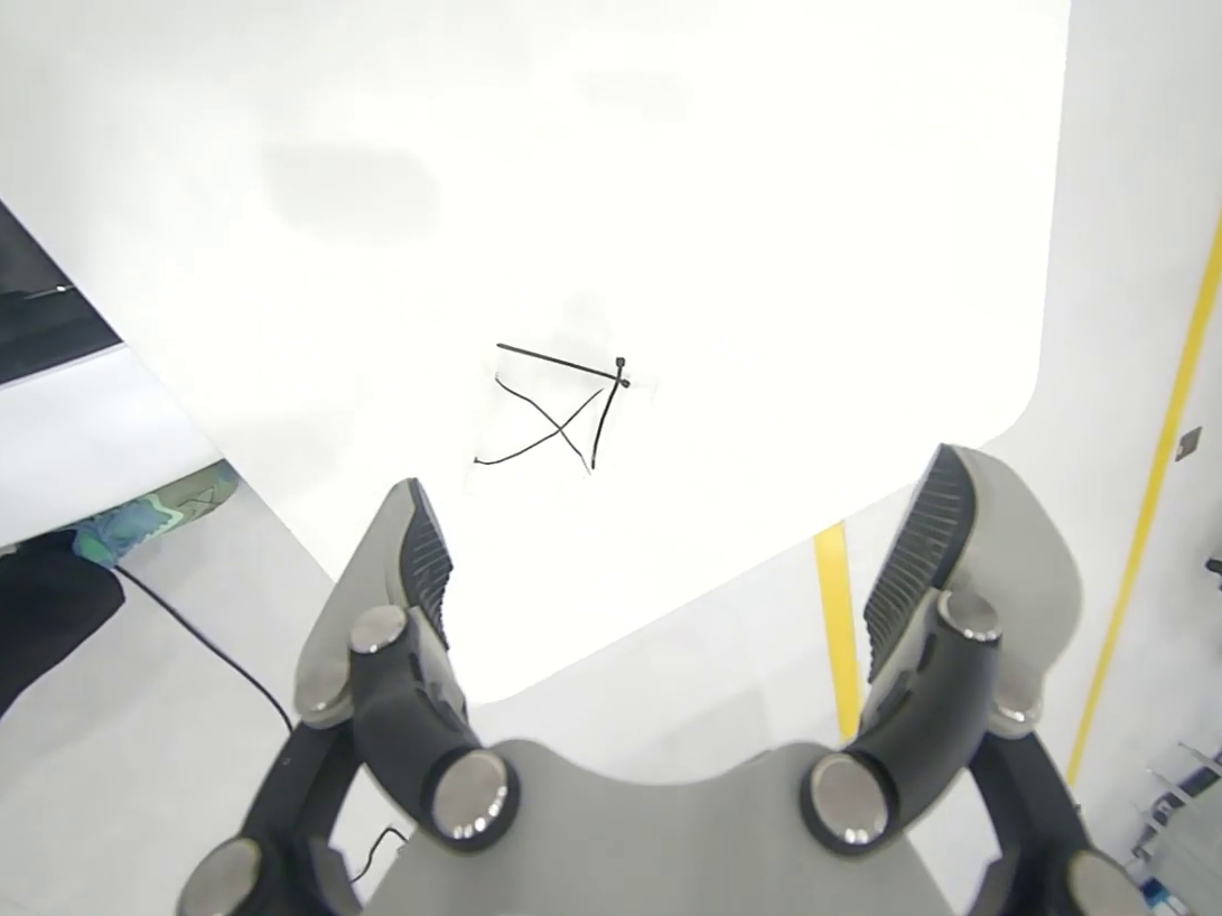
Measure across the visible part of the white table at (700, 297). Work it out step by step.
Actual span ≈ 62.4 cm
Opposite edges: (89, 297), (1044, 297)
Span in the image = 1044 - 89 = 955 px
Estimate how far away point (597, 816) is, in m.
0.057
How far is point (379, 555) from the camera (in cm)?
9.6
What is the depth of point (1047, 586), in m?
0.081
